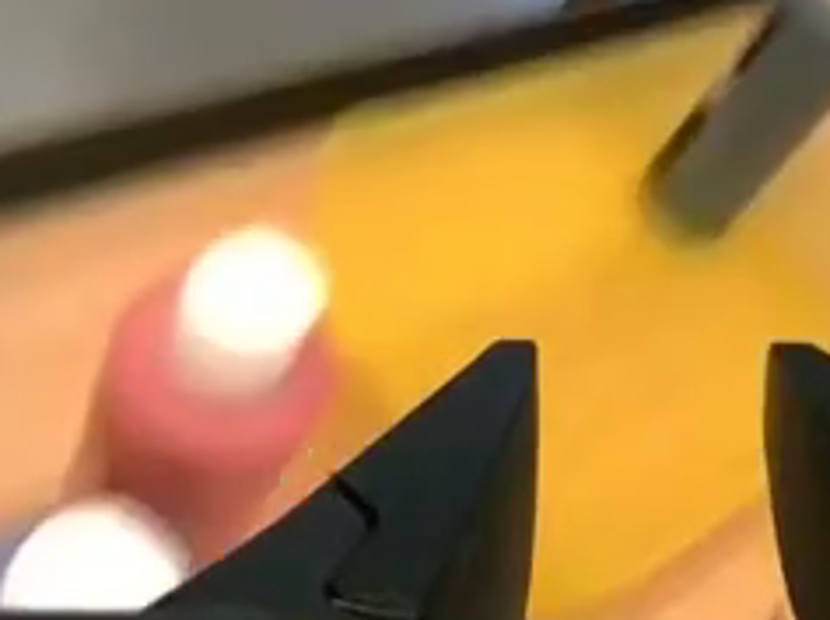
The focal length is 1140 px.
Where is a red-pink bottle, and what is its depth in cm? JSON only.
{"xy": [218, 380], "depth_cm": 23.6}
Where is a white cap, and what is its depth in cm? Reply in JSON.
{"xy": [257, 285], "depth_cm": 23.4}
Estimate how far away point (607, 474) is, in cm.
44.2
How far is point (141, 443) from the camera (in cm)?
24.1
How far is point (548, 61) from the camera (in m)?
0.58
